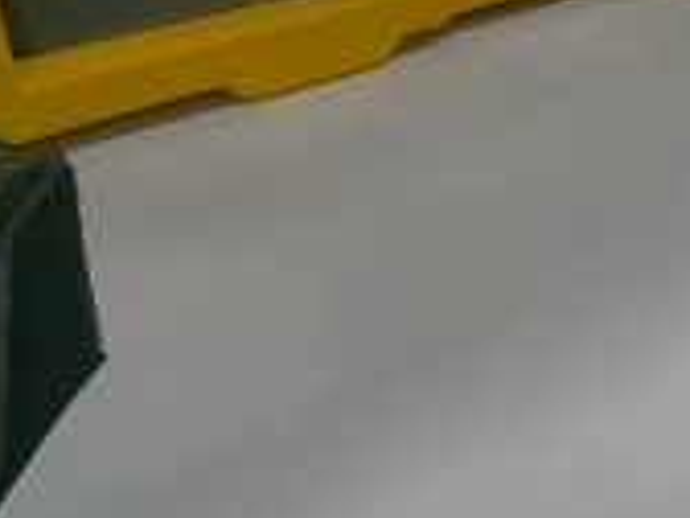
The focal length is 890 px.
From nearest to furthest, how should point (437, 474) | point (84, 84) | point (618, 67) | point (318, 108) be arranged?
point (437, 474) → point (84, 84) → point (318, 108) → point (618, 67)

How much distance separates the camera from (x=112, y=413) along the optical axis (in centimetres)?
18.9

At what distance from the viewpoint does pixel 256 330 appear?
0.21 metres

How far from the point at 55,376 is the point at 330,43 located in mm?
213

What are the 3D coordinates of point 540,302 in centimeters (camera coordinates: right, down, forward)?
(4.8, 1.0, 21.2)

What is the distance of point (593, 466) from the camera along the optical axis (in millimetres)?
174

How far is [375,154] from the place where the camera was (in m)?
0.26

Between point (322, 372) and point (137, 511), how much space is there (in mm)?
47

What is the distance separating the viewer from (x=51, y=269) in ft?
0.29

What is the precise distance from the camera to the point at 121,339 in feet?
0.67

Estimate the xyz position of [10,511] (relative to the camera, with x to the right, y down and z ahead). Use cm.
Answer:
(-5.9, 4.5, 17.2)

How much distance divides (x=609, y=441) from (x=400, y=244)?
0.251ft

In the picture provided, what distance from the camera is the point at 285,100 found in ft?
0.93

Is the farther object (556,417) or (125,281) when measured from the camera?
(125,281)

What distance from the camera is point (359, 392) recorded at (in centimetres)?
19.2

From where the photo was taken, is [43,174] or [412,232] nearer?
[43,174]

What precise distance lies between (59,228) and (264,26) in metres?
0.19

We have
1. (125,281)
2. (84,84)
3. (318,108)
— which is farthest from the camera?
(318,108)

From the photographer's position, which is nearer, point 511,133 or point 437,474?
point 437,474

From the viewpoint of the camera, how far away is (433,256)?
8.85 inches

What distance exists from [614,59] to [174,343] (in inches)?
7.42

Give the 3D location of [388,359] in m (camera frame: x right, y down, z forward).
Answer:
(0.010, 0.022, 0.198)
